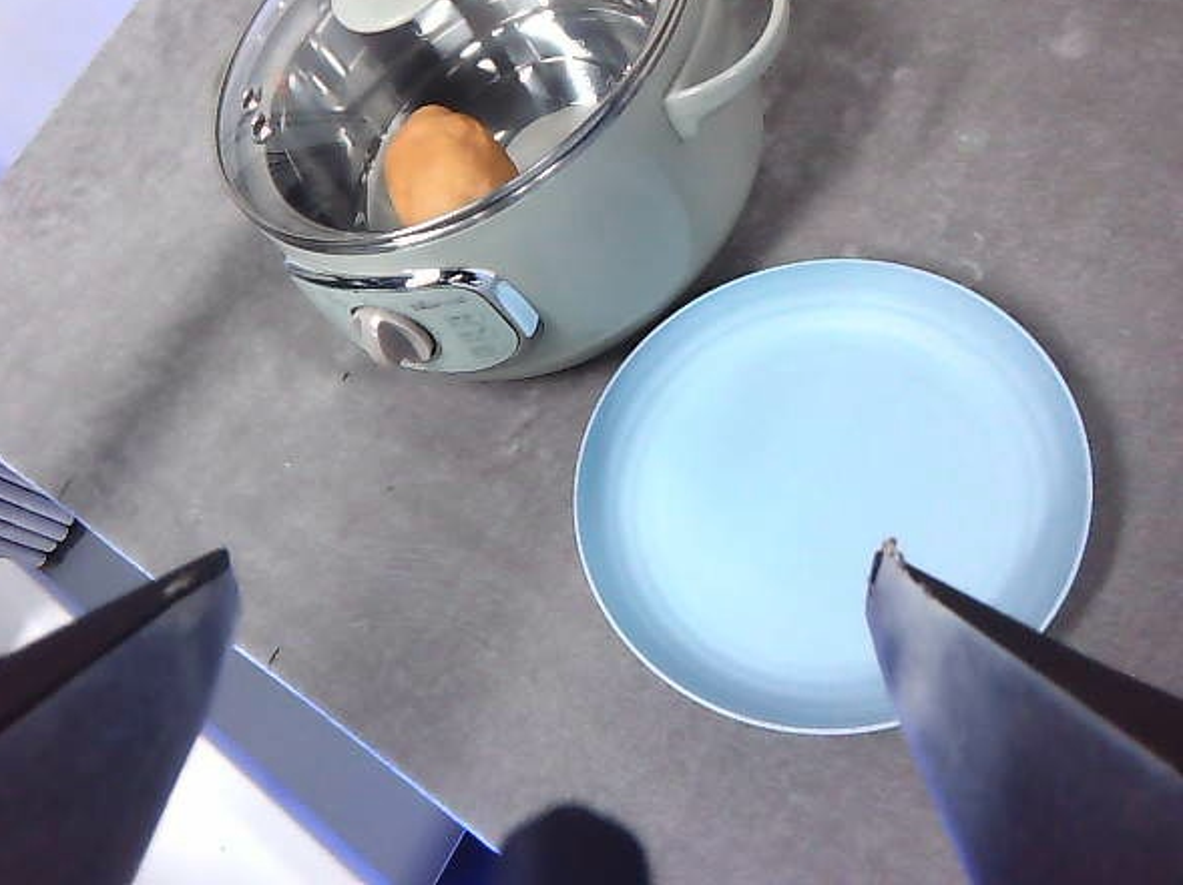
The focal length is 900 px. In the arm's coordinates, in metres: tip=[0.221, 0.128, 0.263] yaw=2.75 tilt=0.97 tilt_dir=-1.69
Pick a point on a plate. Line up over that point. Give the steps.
Plate: at (834, 482)
Going straight down, the gripper lands at: (797, 807)
Error right in the image ≈ 0.034 m
Error up in the image ≈ 0.123 m
Image right, in the arm's axes = (cos(yaw), sin(yaw)) = (cos(2.75), sin(2.75)) = (-0.924, 0.382)
Image up, in the arm's axes = (-sin(yaw), cos(yaw)) = (-0.382, -0.924)
Move = error right × image right + error up × image up = 0.034 × (-0.924, 0.382) + 0.123 × (-0.382, -0.924) = (-0.078, -0.101) m
New position = tip + move = (0.221, 0.128) + (-0.078, -0.101) = (0.143, 0.027) m
Length of the move = √((-0.078)² + (-0.101)²) = 0.128 m
Lined up before moving (within 0.02 m)? 0.128 ≥ 0.02, so no
